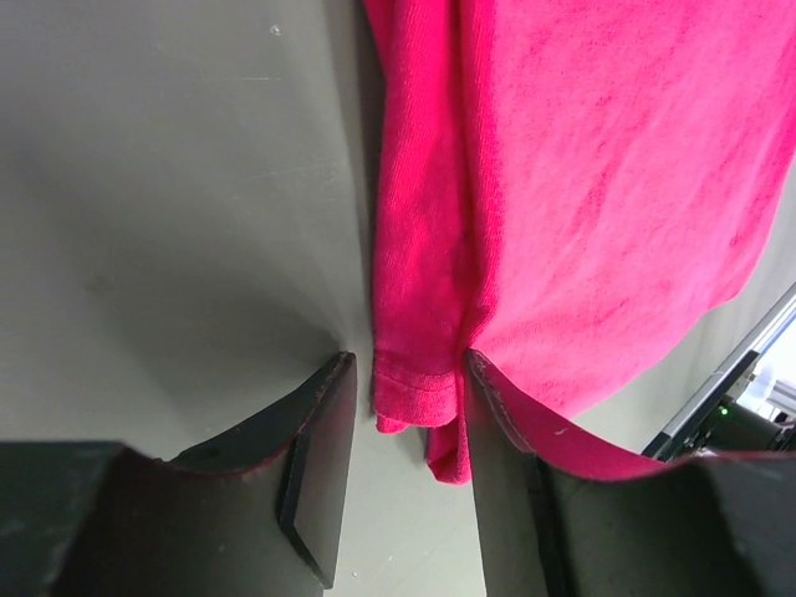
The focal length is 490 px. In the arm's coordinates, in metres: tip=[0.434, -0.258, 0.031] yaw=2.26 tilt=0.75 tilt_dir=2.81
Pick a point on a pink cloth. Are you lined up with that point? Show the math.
Pink cloth: pixel (587, 156)
Where the gripper would land if lowered straight down: (406, 360)
Offset right in the image ≈ 0.064 m
Offset up in the image ≈ 0.055 m
Image right, in the arm's axes = (cos(yaw), sin(yaw)) = (cos(2.26), sin(2.26)) = (-0.636, 0.772)
Image up, in the arm's axes = (-sin(yaw), cos(yaw)) = (-0.772, -0.636)
Move = offset right * image right + offset up * image up = 0.064 * (-0.636, 0.772) + 0.055 * (-0.772, -0.636) = (-0.083, 0.014) m
Target = tip + move = (0.434, -0.258) + (-0.083, 0.014) = (0.351, -0.244) m
Length of the move = sqrt((-0.083)^2 + 0.014^2) = 0.084 m
Lined up (within 0.02 m)? 0.084 >= 0.02, so no
